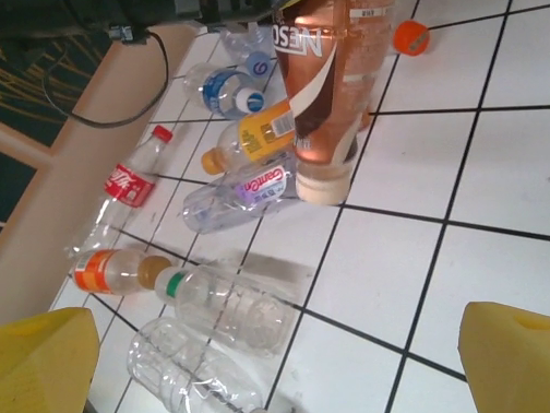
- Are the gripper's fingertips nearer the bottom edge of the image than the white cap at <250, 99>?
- Yes.
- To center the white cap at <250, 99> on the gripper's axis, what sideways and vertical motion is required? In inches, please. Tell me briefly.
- Shift 1.0 inches left and 3.4 inches down.
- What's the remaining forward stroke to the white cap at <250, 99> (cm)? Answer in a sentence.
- Along where the gripper points, the separation between its tips and the white cap at <250, 99> is 43.8 centimetres.
